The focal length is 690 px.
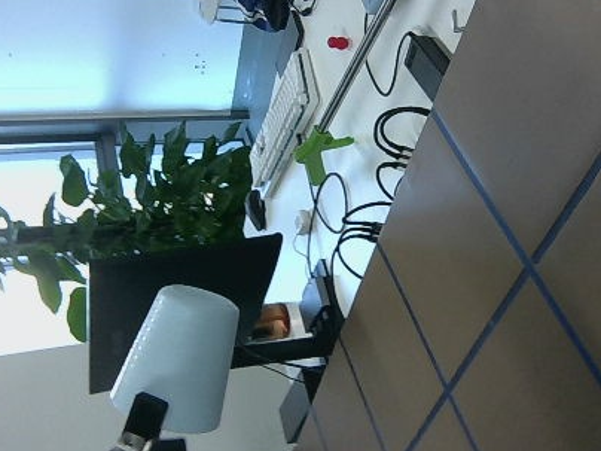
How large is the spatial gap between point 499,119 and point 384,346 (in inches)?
16.70

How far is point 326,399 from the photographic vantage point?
4.093ft

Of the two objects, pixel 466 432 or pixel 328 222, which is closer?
pixel 466 432

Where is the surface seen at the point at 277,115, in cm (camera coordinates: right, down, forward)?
(-5.0, -24.0, 150.3)

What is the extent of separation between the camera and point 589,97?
1.850 ft

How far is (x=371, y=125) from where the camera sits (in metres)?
1.123

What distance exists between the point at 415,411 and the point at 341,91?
1.582ft

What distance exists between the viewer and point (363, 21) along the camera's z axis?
110.9cm

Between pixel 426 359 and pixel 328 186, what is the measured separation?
52.4 centimetres

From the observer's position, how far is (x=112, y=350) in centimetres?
128.5

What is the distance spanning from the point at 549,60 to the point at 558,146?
78 mm

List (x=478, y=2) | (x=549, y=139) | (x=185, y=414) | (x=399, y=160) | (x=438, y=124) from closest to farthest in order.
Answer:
(x=185, y=414)
(x=549, y=139)
(x=478, y=2)
(x=438, y=124)
(x=399, y=160)

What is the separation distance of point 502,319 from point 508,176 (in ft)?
0.494

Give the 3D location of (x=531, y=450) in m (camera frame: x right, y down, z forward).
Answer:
(0.232, 0.226, 0.690)

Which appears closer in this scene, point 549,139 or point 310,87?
point 549,139

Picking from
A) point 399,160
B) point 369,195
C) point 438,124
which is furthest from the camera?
point 369,195

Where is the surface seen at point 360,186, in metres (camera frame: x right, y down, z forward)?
(0.104, -0.067, 1.185)

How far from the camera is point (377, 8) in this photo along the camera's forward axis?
1005 mm

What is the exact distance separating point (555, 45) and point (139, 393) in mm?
451

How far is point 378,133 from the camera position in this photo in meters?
1.019

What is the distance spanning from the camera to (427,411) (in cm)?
89.0

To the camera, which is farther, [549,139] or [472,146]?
[472,146]

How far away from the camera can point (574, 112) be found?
0.583 metres
